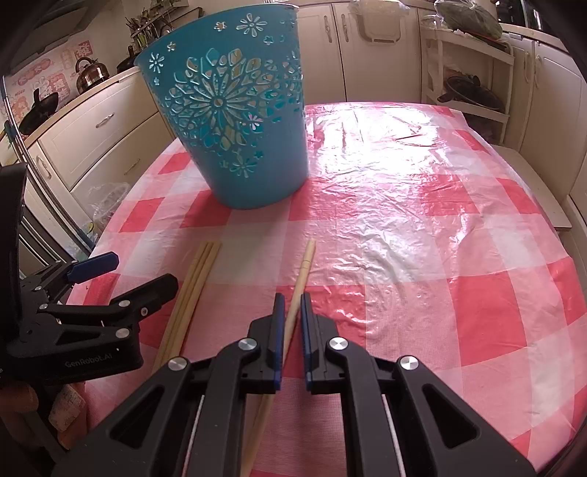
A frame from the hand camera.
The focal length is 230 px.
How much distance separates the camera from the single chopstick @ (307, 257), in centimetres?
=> around 15.0 cm
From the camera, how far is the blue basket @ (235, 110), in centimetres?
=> around 12.0 cm
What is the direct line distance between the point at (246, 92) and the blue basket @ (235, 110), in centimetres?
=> around 1.4 cm
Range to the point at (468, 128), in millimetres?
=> around 232 mm
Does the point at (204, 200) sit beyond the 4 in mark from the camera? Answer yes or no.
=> yes
